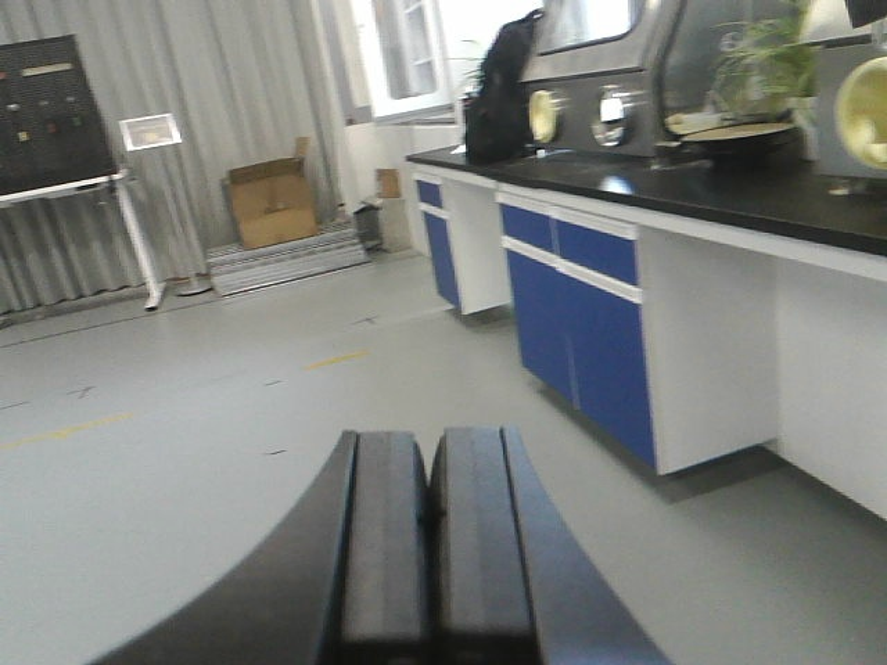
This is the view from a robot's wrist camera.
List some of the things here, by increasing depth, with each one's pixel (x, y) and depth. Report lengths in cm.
green potted plant: [768, 65]; 151.9 cm
blue and white cabinet: [634, 324]; 153.7 cm
round yellow lamp: [543, 107]; 202.3 cm
black backpack: [498, 129]; 220.3 cm
blue and white cabinet: [459, 211]; 279.2 cm

